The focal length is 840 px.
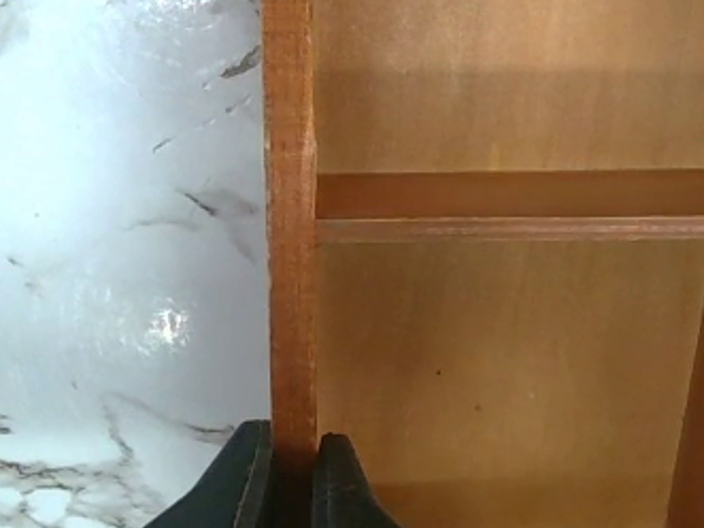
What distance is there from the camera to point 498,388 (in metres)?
0.172

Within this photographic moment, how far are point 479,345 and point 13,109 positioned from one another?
0.329ft

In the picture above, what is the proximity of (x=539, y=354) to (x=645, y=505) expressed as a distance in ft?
0.148

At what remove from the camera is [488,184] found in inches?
5.71

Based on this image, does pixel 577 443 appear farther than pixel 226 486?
Yes

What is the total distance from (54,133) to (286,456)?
0.080 m

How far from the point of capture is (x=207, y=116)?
0.159 metres

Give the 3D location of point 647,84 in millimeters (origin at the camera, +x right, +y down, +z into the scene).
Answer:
(53, -32, 155)

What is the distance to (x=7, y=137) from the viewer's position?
0.157 metres

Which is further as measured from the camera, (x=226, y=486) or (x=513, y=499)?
(x=513, y=499)

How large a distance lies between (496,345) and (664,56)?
0.061 m

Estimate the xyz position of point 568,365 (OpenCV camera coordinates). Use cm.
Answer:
(4.5, 2.1, 17.1)

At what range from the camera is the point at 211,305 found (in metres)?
0.169

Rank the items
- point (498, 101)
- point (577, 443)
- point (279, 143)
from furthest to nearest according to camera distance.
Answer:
point (577, 443) → point (498, 101) → point (279, 143)

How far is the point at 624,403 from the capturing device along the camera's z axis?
6.87 inches

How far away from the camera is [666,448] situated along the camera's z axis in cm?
17.8

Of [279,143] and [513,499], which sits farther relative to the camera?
[513,499]

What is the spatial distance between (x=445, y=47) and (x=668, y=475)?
4.06 inches

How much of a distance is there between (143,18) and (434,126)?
0.056 metres

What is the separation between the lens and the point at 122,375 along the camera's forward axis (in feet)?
0.562

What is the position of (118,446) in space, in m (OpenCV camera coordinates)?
(-0.051, 0.039, 0.176)

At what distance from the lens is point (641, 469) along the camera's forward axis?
7.04 inches

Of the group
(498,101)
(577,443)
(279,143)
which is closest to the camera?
(279,143)
